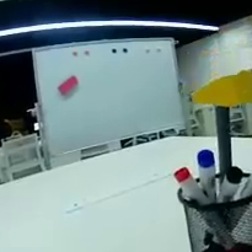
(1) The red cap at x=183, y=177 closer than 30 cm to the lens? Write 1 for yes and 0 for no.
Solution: 1
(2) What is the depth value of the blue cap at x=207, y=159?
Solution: Around 19 cm.
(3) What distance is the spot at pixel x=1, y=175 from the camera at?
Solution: 318 cm or so.
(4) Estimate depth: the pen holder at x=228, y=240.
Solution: The camera is 20 cm from the pen holder at x=228, y=240.
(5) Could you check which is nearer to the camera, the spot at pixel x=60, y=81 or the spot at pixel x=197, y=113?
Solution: The spot at pixel x=60, y=81, I think.
